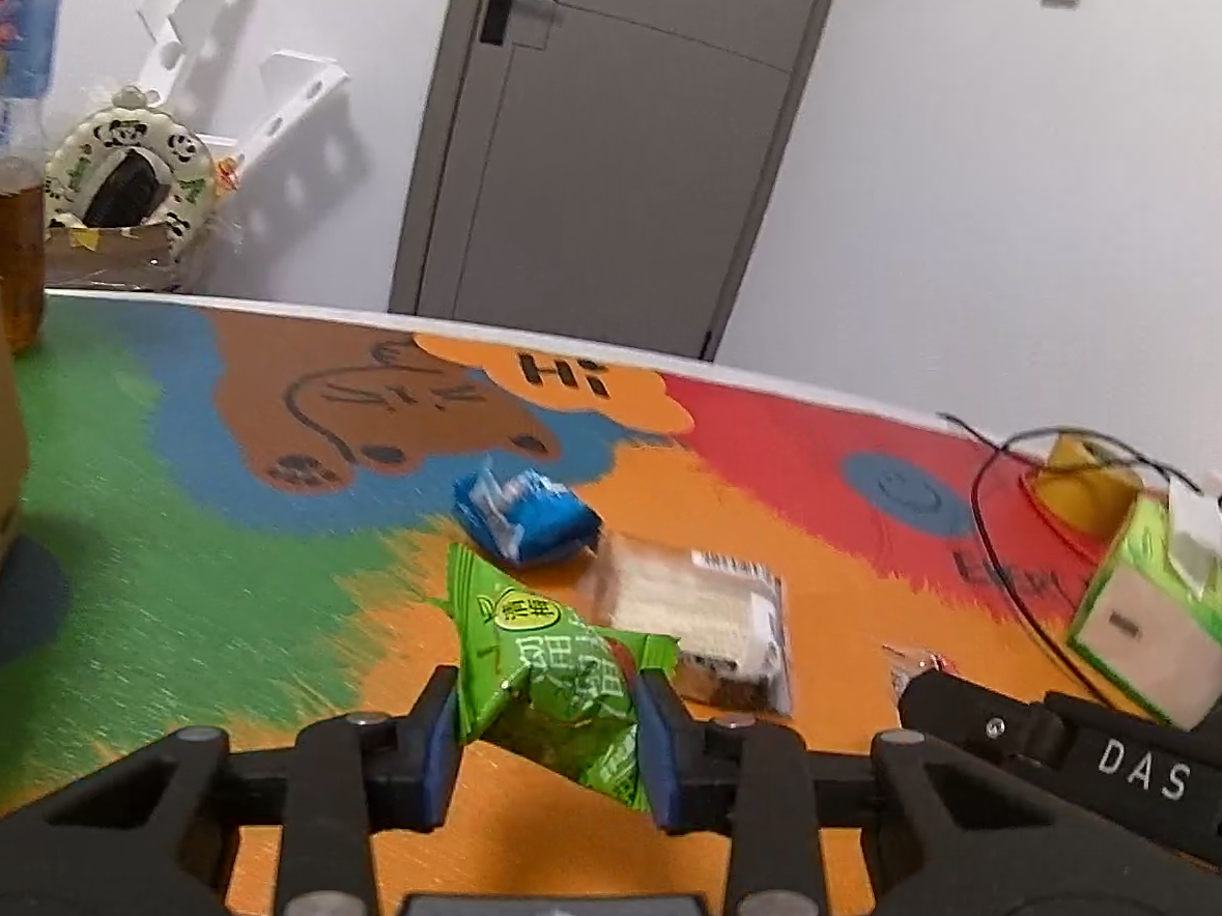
> Is `depth(the green snack packet @ column 550, row 674) - depth(the blue packet @ column 530, row 518)` negative or positive?
negative
> Were both items moved onto the same ray from the camera without changing their distances, which would be the occluded one, the blue packet @ column 530, row 518 or the green snack packet @ column 550, row 674?
the blue packet
